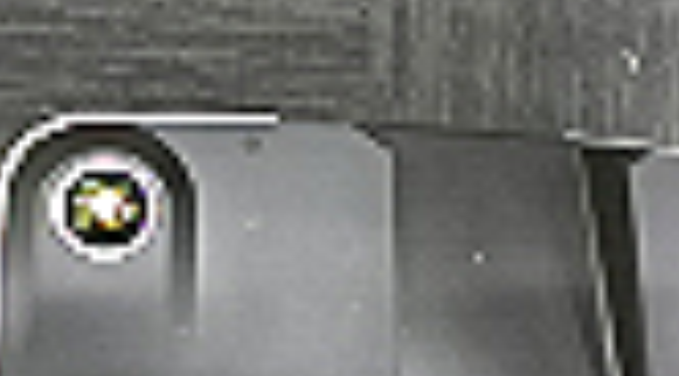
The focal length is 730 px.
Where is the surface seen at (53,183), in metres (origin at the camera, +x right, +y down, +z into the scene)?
(-0.155, -0.002, 0.409)

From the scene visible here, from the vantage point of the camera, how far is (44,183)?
40.9 centimetres

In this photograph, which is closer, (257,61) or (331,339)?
(331,339)

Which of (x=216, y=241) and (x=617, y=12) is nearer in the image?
(x=216, y=241)

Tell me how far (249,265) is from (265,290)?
0.057 feet

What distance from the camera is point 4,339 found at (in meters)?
0.387

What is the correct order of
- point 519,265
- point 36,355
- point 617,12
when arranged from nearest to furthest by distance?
point 36,355 → point 519,265 → point 617,12

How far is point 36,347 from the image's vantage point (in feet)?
1.282

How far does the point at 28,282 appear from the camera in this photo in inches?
15.57

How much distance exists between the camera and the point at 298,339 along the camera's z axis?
0.438 meters

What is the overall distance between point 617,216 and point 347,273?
0.751 ft

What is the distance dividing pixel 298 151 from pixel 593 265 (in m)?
0.254

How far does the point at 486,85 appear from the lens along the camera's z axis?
81.6 centimetres

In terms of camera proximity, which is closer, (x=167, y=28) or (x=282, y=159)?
(x=282, y=159)

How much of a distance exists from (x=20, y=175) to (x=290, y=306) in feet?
0.543

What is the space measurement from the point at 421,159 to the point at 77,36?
348 mm

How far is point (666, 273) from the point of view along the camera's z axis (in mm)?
537

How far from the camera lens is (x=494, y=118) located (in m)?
0.813

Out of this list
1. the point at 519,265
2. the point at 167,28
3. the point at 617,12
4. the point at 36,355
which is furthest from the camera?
the point at 617,12

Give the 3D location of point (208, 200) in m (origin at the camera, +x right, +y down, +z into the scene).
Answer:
(-0.076, 0.007, 0.435)

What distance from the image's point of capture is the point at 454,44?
0.805 m

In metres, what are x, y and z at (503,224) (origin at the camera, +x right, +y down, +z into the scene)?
(0.122, 0.027, 0.538)

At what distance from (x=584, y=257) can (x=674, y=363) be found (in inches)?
3.98
